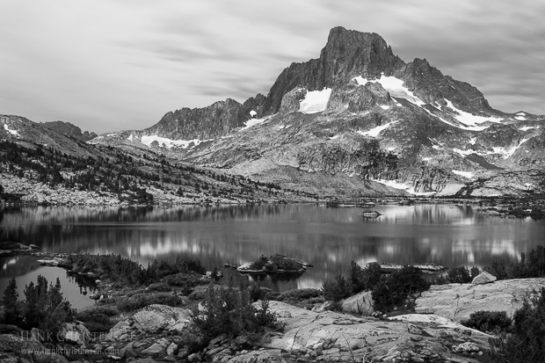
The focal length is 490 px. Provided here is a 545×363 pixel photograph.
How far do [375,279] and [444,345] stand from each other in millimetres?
12127

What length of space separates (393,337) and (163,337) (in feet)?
34.4

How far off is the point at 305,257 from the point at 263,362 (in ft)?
173

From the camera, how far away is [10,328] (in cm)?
1878

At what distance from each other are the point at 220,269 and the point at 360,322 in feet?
132

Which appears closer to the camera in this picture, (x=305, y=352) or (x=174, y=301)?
(x=305, y=352)

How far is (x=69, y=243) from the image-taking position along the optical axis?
76.6 m

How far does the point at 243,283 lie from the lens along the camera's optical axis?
2619cm

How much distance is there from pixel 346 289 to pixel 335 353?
13804 mm

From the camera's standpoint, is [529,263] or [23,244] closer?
[529,263]

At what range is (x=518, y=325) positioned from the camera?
19.9 m

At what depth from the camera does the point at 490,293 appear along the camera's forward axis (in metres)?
25.4

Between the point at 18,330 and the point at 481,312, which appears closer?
the point at 18,330

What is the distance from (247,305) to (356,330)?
15.4ft

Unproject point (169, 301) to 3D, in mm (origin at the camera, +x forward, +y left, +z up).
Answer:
(32781, 6905, -7992)

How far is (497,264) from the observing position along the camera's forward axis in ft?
144

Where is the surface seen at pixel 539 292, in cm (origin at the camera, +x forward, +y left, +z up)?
(2392, -1301, -540)

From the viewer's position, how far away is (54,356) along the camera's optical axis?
16.8 metres

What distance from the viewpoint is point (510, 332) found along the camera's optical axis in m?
20.7

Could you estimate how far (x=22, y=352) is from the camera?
1585 centimetres

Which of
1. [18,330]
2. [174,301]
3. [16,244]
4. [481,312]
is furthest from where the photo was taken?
[16,244]

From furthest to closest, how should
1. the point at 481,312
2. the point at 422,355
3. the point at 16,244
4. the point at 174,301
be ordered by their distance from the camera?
the point at 16,244, the point at 174,301, the point at 481,312, the point at 422,355

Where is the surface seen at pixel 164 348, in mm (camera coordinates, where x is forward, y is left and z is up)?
(20391, 4478, -6945)
